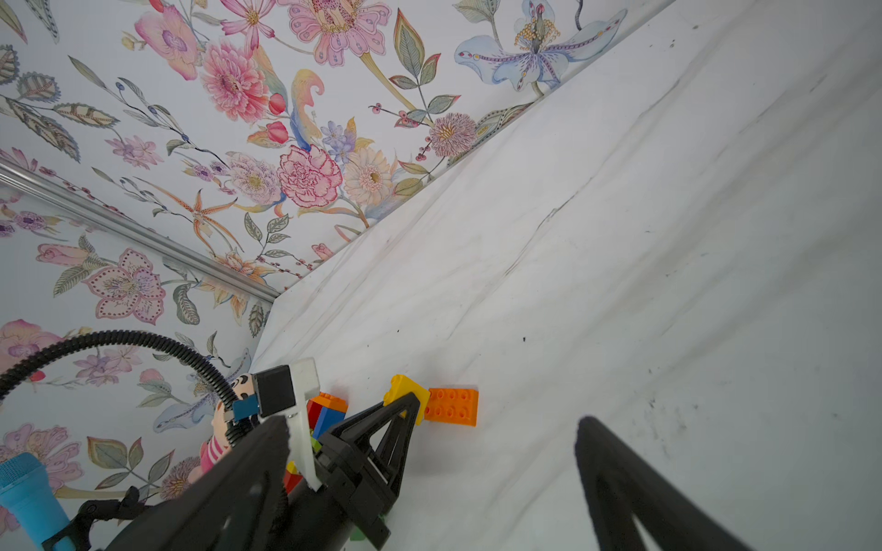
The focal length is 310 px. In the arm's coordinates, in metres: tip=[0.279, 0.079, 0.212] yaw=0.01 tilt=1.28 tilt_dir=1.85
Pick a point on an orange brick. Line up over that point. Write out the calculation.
Orange brick: at (451, 406)
Going straight down, the gripper lands at: (628, 503)
Gap right in the image ~ -0.137 m
Gap up in the image ~ 0.084 m
Image right, in the arm's axes = (cos(yaw), sin(yaw)) = (cos(0.01), sin(0.01)) = (1.000, 0.010)
Image up, in the arm's axes = (-sin(yaw), cos(yaw)) = (-0.010, 1.000)
Move = gap right * image right + gap up * image up = -0.137 * (1.000, 0.010) + 0.084 * (-0.010, 1.000) = (-0.138, 0.083) m
New position = tip + move = (0.279, 0.079) + (-0.138, 0.083) = (0.141, 0.162) m
Distance to move = sqrt((-0.138)**2 + 0.083**2) = 0.161 m
Lined up already (within 0.02 m)? 0.161 >= 0.02, so no
